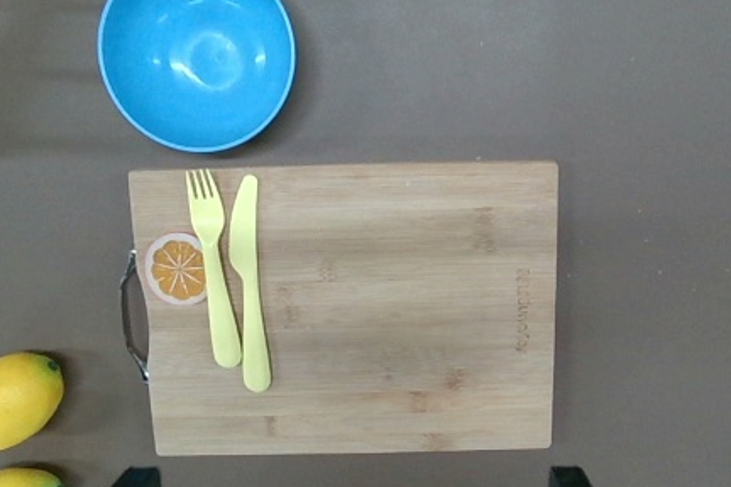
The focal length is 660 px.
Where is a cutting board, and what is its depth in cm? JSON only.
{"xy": [410, 273], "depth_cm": 51.6}
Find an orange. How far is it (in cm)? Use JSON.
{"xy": [173, 259], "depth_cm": 51.0}
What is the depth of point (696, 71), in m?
0.504
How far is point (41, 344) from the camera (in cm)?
53.8
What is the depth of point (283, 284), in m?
0.517
